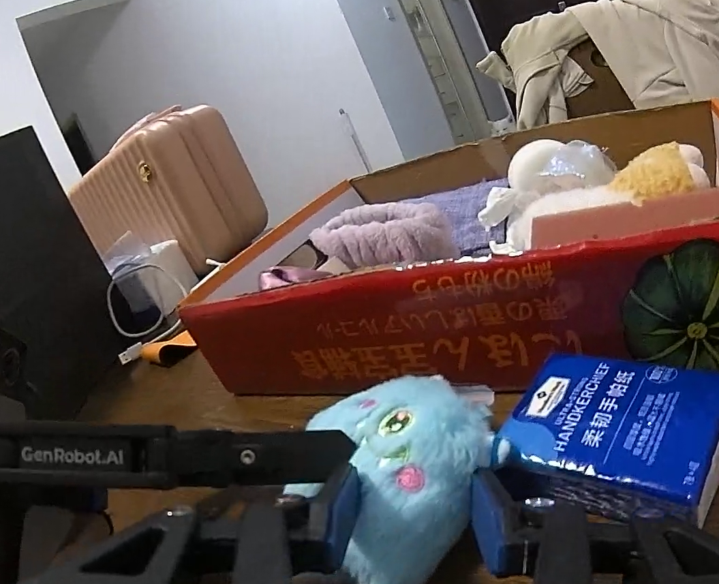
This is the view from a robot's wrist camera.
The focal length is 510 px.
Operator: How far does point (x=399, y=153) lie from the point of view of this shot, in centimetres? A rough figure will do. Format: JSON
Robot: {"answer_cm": 285}
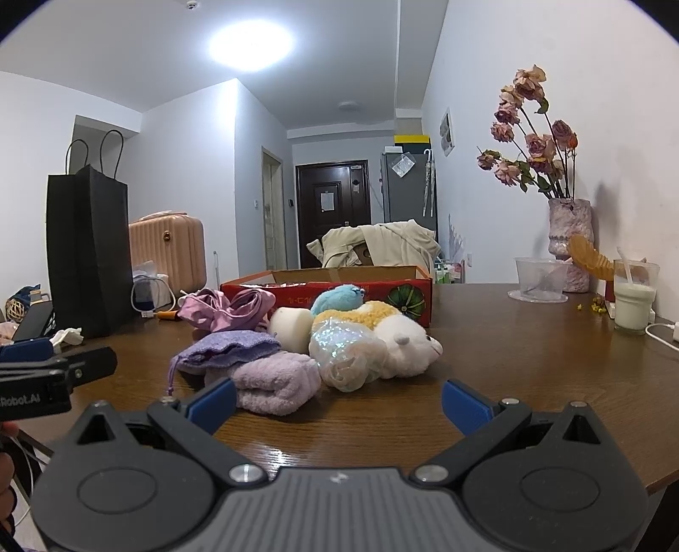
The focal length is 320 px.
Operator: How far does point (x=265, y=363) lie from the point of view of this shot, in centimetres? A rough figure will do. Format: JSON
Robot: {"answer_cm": 24}
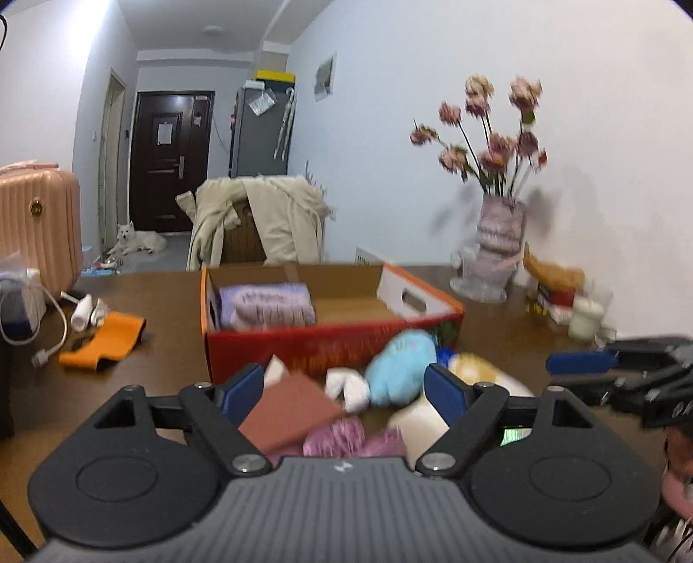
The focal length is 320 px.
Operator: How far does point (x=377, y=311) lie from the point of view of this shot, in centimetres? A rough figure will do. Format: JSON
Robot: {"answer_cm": 56}
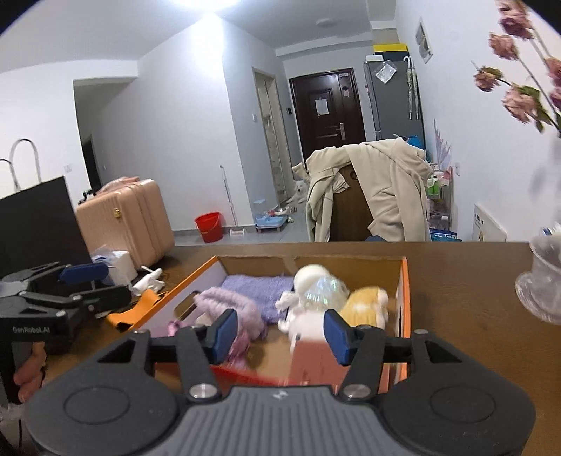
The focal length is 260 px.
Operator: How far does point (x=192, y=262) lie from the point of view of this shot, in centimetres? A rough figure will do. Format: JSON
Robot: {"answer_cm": 65}
